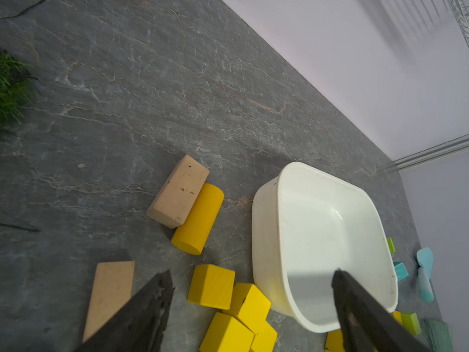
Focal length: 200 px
If you stretched a string from the tan block @ x=179, y=191 straight to the yellow cube @ x=210, y=287, how long would it be?
Answer:
8.2 cm
Width of the yellow cube @ x=210, y=287 greater than 7.7 cm? Write 1 for yes and 0 for no.
Answer:
0
Set the gripper width for the yellow cylinder @ x=198, y=218: how wide is it?
Answer:
2.5 cm
